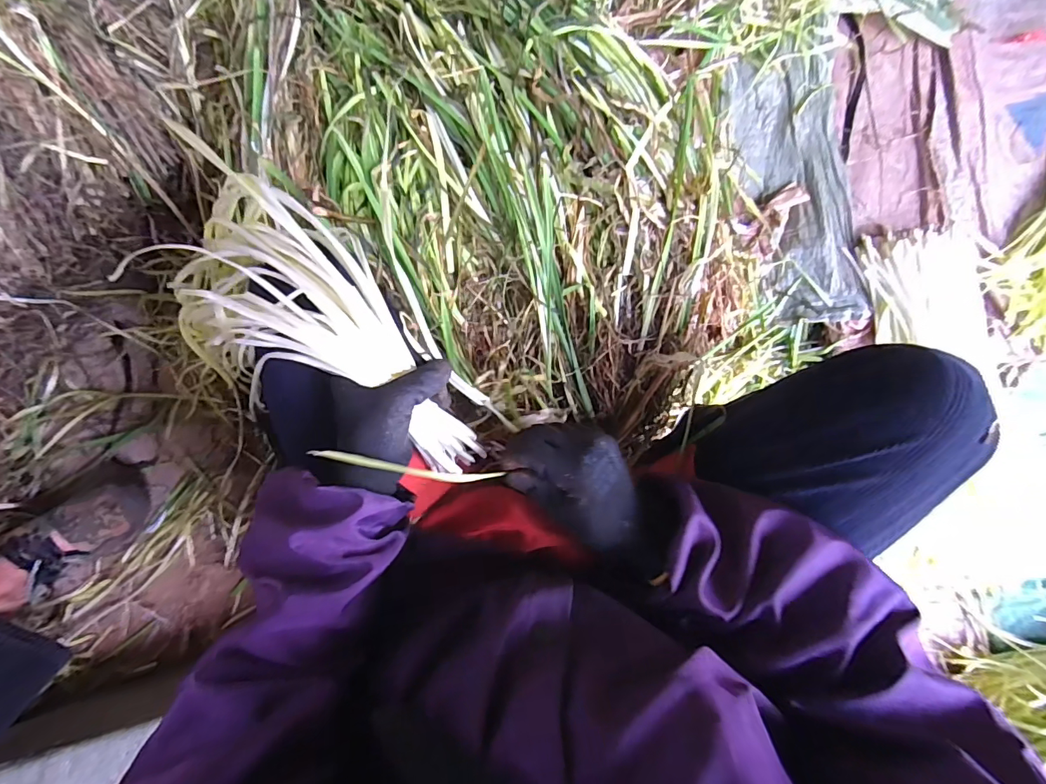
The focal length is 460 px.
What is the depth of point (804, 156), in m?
0.673
